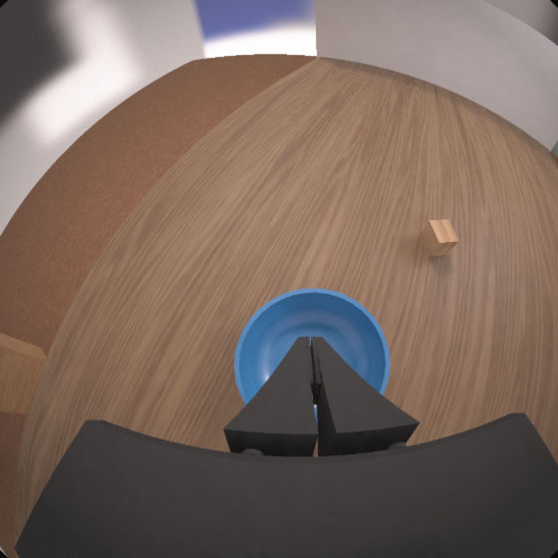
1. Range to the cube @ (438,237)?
approximately 0.170 metres
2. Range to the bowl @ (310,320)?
approximately 0.168 metres
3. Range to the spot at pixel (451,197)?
approximately 0.218 metres
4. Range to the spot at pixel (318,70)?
approximately 0.409 metres
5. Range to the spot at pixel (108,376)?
approximately 0.165 metres
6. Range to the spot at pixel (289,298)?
approximately 0.156 metres
